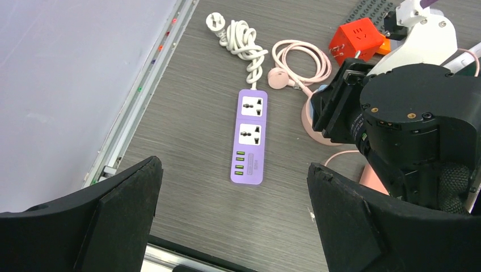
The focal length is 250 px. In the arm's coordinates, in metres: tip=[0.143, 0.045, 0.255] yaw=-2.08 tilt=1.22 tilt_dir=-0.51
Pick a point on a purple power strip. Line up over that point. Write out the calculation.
Purple power strip: pixel (251, 120)
Where the gripper would land: (234, 203)
Error right in the picture ≈ 0.026 m
Error up in the picture ≈ 0.127 m
Picture right, in the arm's axes = (cos(yaw), sin(yaw)) = (cos(-2.08), sin(-2.08)) = (-0.487, -0.873)
Picture up, in the arm's axes = (-sin(yaw), cos(yaw)) = (0.873, -0.487)
Move = error right × picture right + error up × picture up = 0.026 × (-0.487, -0.873) + 0.127 × (0.873, -0.487) = (0.098, -0.085) m
Goal = tip + move = (0.143, 0.045) + (0.098, -0.085) = (0.241, -0.040) m
Length of the move = √(0.098² + (-0.085)²) = 0.130 m
Already lined up (within 0.02 m)? 0.130 ≥ 0.02, so no
